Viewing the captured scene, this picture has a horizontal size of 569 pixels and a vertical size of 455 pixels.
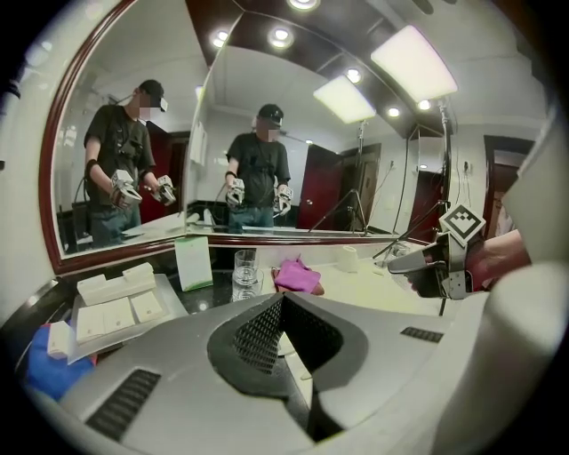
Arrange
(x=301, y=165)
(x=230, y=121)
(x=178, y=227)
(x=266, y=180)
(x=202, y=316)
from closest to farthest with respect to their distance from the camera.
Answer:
(x=202, y=316) → (x=178, y=227) → (x=266, y=180) → (x=230, y=121) → (x=301, y=165)

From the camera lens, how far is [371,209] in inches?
59.97

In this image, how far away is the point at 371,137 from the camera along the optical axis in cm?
146.3

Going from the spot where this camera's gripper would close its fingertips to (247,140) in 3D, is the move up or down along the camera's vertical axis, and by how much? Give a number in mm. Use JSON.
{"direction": "up", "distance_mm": 751}

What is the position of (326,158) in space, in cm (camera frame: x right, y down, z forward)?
(70.4, -106.2, 191.8)

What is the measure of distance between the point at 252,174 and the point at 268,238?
747 millimetres

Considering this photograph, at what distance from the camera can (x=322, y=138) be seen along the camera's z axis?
6.193ft

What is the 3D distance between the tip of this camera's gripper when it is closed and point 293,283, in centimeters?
30.7

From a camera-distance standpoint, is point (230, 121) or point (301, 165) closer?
point (230, 121)

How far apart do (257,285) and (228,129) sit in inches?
75.54

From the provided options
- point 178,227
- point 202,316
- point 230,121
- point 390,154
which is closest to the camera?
point 202,316

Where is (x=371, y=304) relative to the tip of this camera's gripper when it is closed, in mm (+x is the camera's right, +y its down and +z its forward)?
(285, 205, 245)

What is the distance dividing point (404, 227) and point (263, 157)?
1573mm

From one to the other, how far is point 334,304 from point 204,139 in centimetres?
167.0

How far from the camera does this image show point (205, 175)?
1.51 meters

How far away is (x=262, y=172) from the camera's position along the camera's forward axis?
3.421ft

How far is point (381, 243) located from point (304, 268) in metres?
0.60

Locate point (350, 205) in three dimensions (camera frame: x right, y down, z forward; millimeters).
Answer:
(547, -162, 991)

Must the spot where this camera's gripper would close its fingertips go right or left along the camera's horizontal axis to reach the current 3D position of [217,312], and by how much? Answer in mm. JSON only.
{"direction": "left", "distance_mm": 47}

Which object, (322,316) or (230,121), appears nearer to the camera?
(322,316)

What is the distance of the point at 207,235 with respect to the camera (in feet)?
1.30

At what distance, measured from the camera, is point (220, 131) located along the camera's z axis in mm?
1425

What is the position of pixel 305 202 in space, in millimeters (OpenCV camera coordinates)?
(351, -358, 1967)

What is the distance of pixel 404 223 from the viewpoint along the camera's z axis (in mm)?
1151

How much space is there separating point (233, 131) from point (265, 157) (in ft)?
3.18

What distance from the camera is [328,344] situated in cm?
5.4
